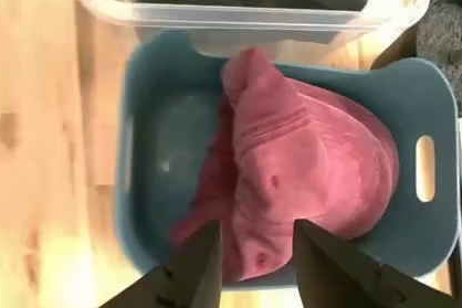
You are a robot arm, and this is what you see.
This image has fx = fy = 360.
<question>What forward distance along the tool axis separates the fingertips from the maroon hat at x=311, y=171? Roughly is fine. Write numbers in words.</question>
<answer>one hundred forty-six millimetres</answer>
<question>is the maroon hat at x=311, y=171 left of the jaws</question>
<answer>no</answer>
